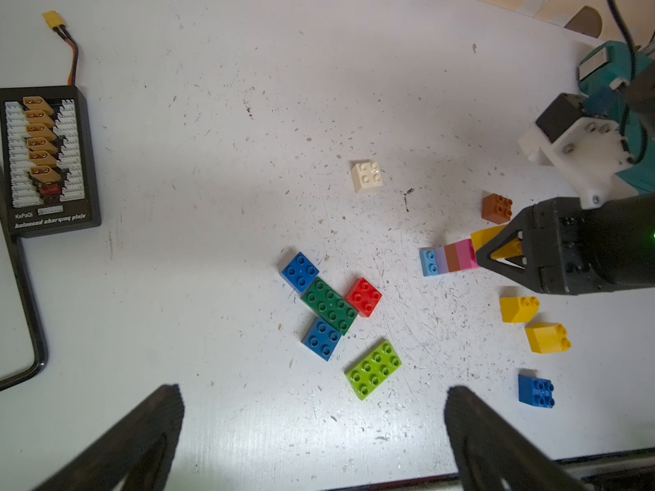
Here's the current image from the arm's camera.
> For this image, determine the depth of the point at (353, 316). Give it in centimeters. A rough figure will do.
Approximately 32cm.
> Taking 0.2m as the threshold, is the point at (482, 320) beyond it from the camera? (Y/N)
Y.
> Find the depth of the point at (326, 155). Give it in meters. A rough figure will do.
Approximately 0.36m.
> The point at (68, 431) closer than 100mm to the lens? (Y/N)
N.
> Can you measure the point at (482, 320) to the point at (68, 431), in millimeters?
Approximately 468mm.
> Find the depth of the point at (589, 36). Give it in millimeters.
Approximately 591mm.
